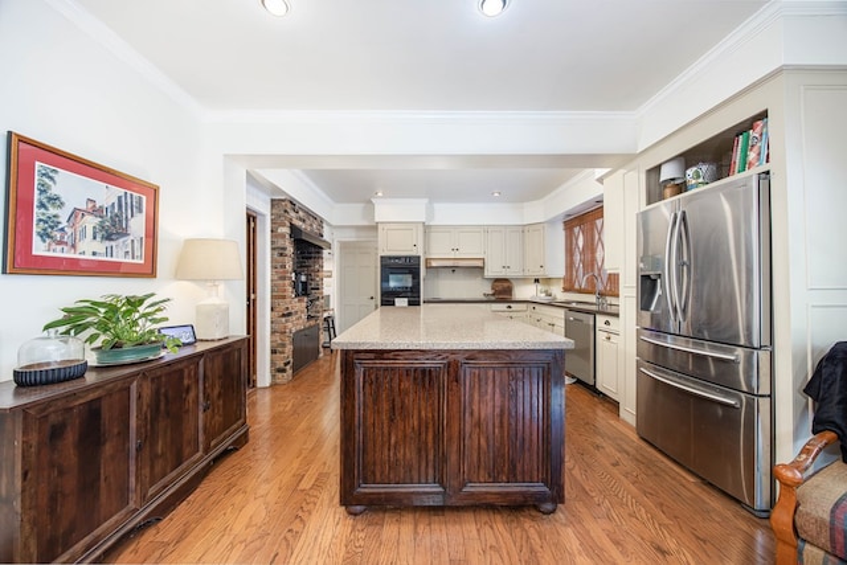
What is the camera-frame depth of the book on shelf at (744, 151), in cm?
193.1
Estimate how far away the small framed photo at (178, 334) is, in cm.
216.0
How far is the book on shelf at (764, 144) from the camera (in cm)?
179.0
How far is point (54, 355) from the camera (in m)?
1.375
